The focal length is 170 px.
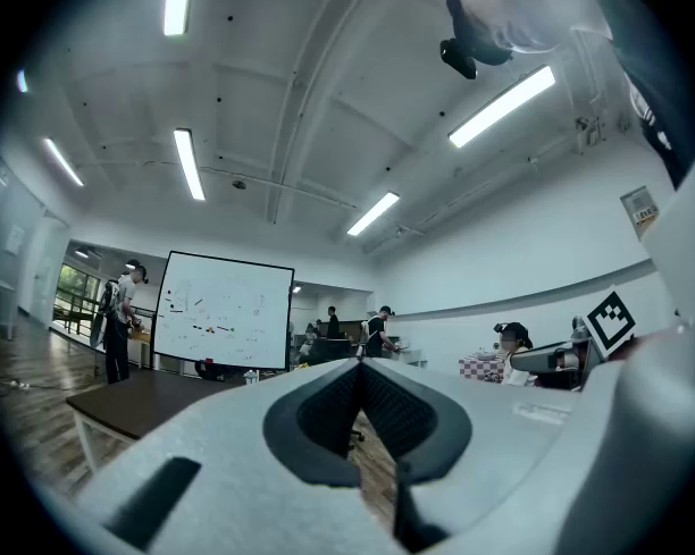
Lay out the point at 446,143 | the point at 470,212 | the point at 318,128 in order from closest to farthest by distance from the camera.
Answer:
1. the point at 446,143
2. the point at 318,128
3. the point at 470,212

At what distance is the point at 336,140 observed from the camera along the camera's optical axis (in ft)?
6.372

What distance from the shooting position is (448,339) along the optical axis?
8.476 feet

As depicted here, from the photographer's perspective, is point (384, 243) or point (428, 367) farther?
point (384, 243)

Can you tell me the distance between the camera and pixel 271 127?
5.807 feet

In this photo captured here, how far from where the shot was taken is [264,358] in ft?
4.145

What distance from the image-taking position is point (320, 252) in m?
3.977

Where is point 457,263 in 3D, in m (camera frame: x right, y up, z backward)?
(1.856, 0.232, -2.589)

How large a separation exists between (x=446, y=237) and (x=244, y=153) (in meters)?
3.704

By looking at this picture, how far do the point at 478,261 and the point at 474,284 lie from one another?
1.198ft

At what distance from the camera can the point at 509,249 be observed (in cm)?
183.9

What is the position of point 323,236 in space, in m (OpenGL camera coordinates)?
(-0.598, 0.999, -4.095)

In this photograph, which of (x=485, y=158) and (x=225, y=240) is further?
(x=225, y=240)

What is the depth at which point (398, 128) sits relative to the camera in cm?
162.6

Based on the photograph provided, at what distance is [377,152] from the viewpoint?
6.837 ft

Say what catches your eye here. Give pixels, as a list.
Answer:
- table [136,396]

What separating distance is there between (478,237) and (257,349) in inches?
127.91

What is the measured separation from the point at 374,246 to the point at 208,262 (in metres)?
3.549
